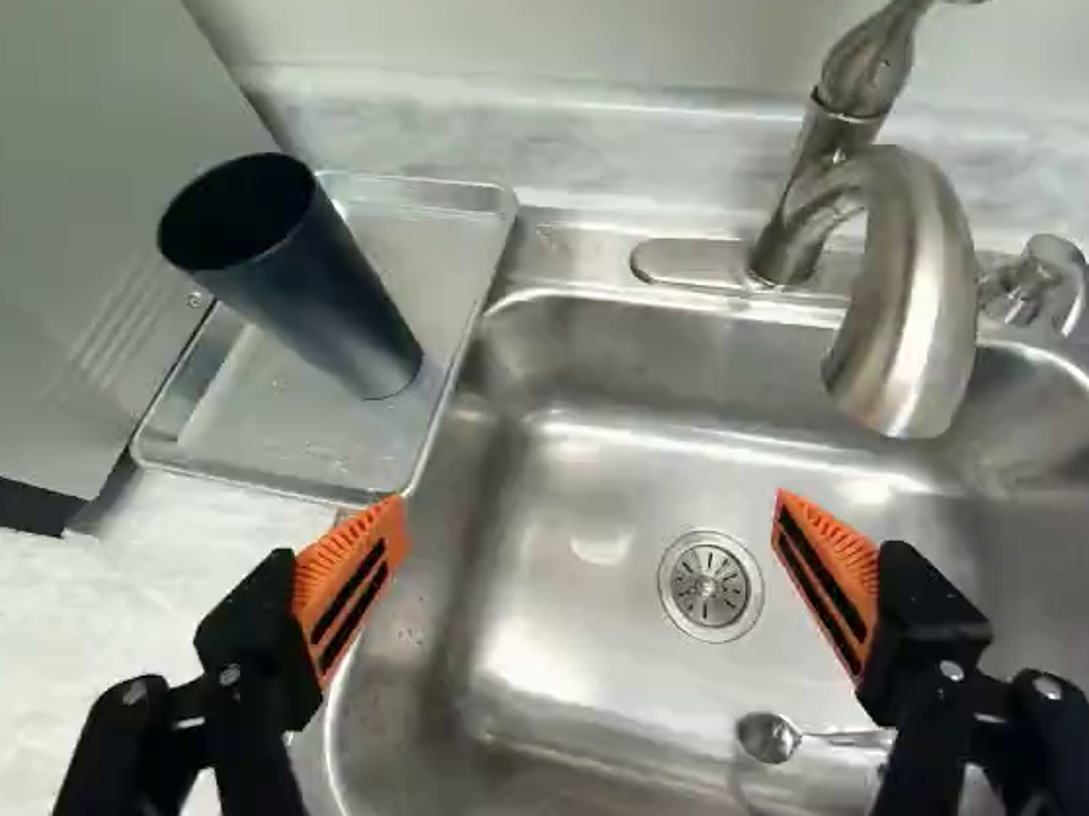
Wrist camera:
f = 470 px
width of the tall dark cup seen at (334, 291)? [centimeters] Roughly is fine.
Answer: 8 centimeters
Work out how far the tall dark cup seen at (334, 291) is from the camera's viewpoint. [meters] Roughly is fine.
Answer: 0.28 meters
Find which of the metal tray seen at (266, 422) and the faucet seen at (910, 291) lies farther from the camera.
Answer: the metal tray
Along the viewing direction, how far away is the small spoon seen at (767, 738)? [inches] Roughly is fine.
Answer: 18 inches
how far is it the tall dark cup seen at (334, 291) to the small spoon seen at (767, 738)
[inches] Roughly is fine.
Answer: 21 inches
